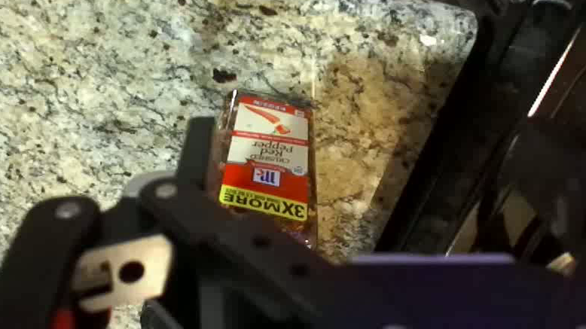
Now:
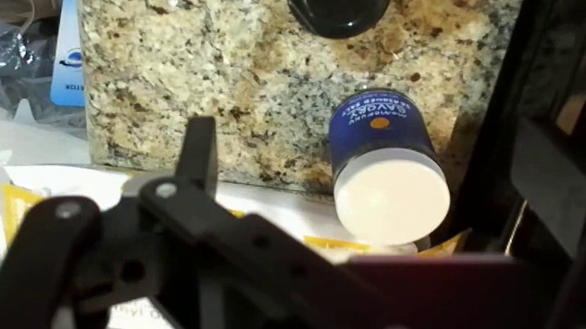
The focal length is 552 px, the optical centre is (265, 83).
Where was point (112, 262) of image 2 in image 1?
on the gripper
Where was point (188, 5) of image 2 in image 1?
hidden
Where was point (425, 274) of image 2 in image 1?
on the gripper
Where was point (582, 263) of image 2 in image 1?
on the gripper
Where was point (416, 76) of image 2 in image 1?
hidden
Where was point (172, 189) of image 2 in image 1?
on the gripper
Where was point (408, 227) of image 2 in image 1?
out of view
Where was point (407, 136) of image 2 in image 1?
out of view
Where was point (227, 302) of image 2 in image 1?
on the gripper
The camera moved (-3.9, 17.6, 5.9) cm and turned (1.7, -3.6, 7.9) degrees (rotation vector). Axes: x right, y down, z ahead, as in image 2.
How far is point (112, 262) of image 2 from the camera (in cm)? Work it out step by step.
In image 1: it moves with the camera, so can't triangulate
Estimated depth ≈ 11.1 cm
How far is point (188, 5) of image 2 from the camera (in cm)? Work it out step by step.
In image 1: hidden, so can't triangulate
Estimated depth ≈ 35.1 cm
